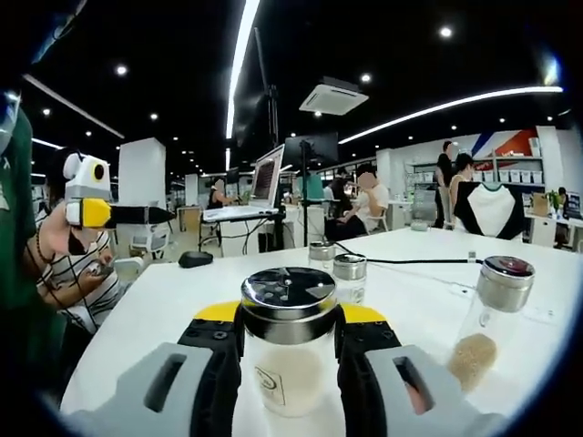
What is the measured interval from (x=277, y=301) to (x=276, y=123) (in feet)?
2.834

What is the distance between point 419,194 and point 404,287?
10.594 feet

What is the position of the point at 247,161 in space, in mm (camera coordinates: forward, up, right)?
(5198, 1596, -1208)

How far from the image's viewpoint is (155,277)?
1.161ft

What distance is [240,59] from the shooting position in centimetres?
148.3

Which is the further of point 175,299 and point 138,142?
point 138,142

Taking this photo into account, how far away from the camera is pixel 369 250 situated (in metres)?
0.534

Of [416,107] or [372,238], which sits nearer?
[372,238]

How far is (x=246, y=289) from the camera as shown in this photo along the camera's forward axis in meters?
0.095

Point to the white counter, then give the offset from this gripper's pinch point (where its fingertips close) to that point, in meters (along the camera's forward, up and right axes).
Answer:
(164, 300), offset (0.135, -0.092, -0.233)

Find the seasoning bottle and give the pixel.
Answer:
(287, 350)

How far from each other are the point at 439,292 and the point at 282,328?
321 millimetres

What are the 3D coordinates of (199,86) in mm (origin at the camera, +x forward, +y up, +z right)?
(2173, 1989, -1379)

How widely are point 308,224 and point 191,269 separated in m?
1.826

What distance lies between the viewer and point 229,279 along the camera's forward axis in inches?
14.92

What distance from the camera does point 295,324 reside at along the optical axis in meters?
0.080

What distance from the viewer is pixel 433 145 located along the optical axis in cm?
392.9

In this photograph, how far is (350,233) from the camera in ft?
6.526

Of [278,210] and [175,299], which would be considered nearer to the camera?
[175,299]
